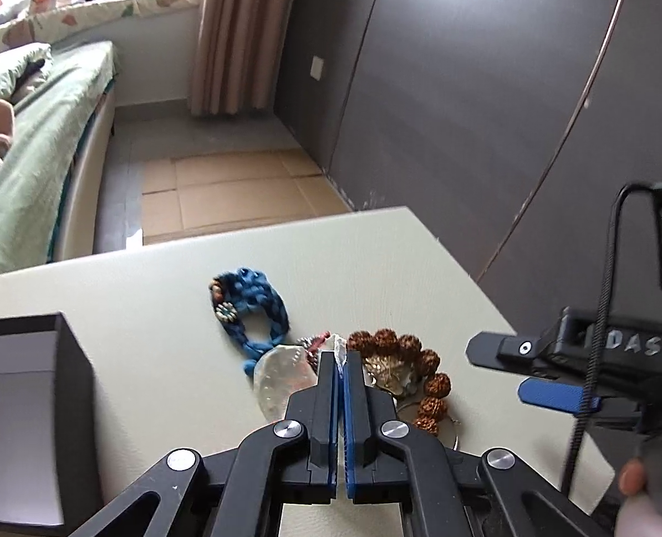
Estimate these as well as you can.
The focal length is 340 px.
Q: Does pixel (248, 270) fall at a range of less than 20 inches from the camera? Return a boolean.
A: True
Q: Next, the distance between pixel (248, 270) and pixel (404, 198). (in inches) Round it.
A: 29 inches.
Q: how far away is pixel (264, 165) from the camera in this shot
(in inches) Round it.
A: 50 inches.
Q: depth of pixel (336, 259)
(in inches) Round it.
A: 12 inches.
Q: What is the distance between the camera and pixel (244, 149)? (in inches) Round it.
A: 52 inches.
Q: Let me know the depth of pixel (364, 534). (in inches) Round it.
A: 6 inches.
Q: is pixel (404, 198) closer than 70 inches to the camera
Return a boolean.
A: True
